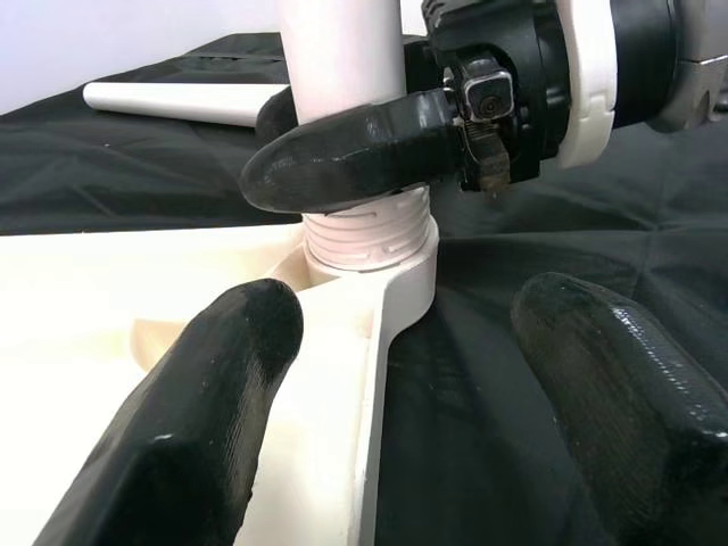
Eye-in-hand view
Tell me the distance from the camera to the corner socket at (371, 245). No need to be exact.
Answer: Around 16 cm.
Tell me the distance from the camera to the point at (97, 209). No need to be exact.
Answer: Around 25 cm.
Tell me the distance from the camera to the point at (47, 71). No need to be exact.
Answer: Around 44 cm.
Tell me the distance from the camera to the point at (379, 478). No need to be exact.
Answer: Around 13 cm.
